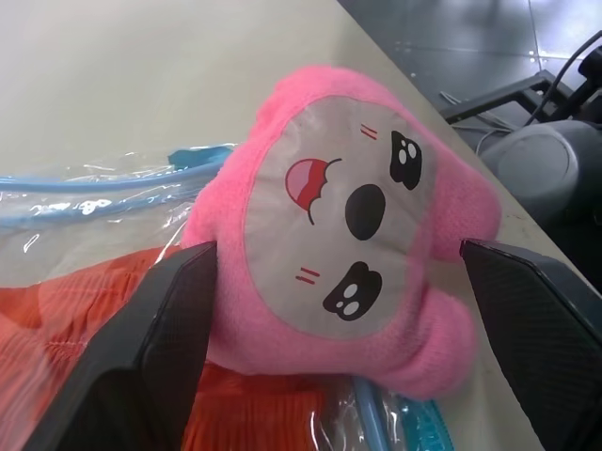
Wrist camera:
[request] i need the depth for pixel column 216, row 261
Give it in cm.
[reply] 9.0 centimeters
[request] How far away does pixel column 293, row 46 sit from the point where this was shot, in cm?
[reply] 23.9 centimeters
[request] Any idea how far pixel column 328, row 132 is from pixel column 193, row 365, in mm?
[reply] 65 millimeters
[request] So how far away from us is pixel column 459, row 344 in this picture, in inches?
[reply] 3.9 inches
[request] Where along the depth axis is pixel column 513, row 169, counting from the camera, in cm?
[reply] 35.5 centimeters
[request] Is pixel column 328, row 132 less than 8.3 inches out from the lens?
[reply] yes
